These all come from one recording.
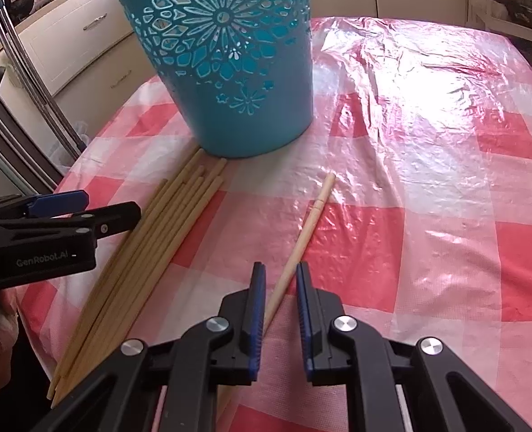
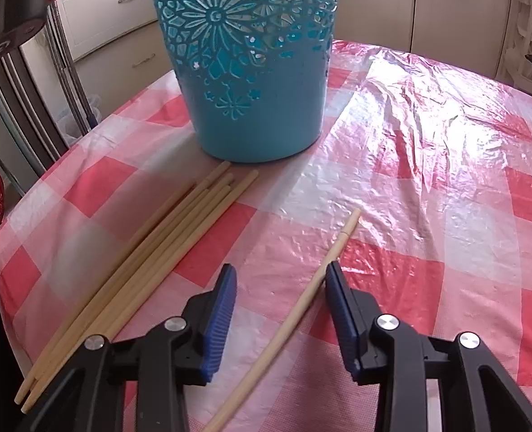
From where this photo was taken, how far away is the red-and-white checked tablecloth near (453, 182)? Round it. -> Estimated at 15 centimeters.
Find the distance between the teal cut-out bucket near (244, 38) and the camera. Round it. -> I'd estimate 11 centimeters.
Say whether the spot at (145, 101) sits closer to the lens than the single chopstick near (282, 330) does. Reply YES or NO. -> NO
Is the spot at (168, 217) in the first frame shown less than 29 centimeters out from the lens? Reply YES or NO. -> YES
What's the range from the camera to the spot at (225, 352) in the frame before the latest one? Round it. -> Close to 7 centimeters.
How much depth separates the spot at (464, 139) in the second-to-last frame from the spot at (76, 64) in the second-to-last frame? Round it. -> 68 centimeters behind.
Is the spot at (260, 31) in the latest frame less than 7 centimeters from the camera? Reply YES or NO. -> NO
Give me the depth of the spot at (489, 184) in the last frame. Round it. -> That's 15 centimeters.
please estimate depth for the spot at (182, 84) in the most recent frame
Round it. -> Somewhere near 15 centimeters.
